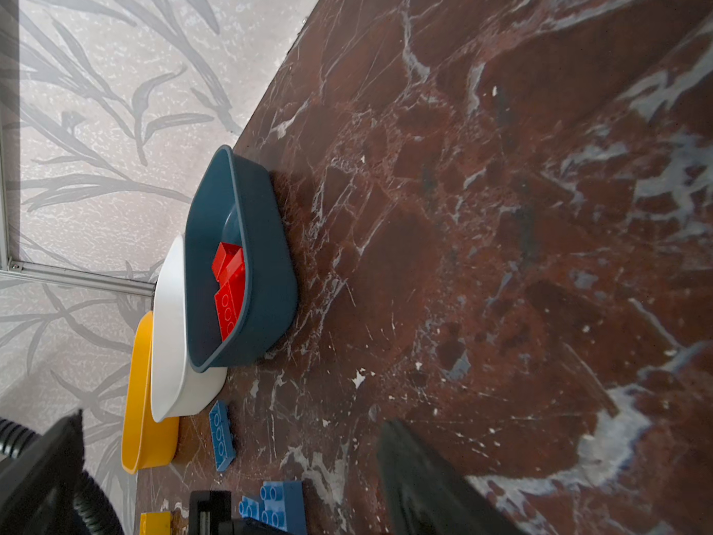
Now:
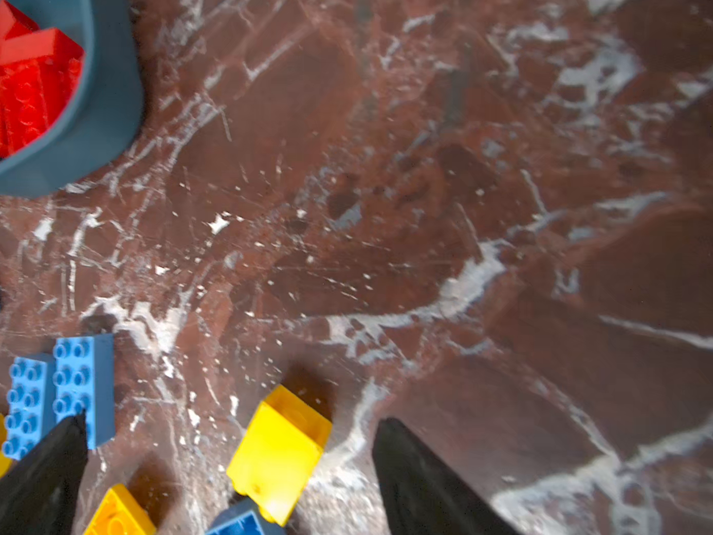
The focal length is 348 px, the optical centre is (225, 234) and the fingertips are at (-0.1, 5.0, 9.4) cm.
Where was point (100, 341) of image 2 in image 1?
[288, 487]
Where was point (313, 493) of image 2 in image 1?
out of view
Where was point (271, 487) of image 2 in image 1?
out of view
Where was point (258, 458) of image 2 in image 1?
out of view
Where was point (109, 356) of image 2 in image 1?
[300, 503]
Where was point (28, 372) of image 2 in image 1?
[248, 509]
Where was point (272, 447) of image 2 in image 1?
out of view
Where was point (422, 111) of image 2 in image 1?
[500, 254]
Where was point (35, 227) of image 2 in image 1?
[250, 387]
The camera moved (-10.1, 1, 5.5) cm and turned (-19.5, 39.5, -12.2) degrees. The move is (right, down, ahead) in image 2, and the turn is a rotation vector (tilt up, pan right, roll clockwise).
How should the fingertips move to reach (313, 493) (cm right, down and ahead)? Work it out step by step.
Same point in image 1: out of view, so can't triangulate
Depth by eye ~ 17.7 cm
Right of the camera ~ 4.5 cm
Down from the camera ~ 12.4 cm
Offset = (right, down, depth) - fingertips = (4.5, 12.4, 17.7) - (-0.1, 5.0, 9.4) = (4.6, 7.4, 8.3) cm
Would closing now pinch that exact spot? no
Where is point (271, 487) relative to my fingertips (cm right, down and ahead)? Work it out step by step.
Same point in image 1: out of view, so can't triangulate
Depth by eye ~ 15.6 cm
Right of the camera ~ 2.1 cm
Down from the camera ~ 10.6 cm
Offset = (right, down, depth) - fingertips = (2.1, 10.6, 15.6) - (-0.1, 5.0, 9.4) = (2.2, 5.6, 6.2) cm
Would closing now pinch that exact spot? no
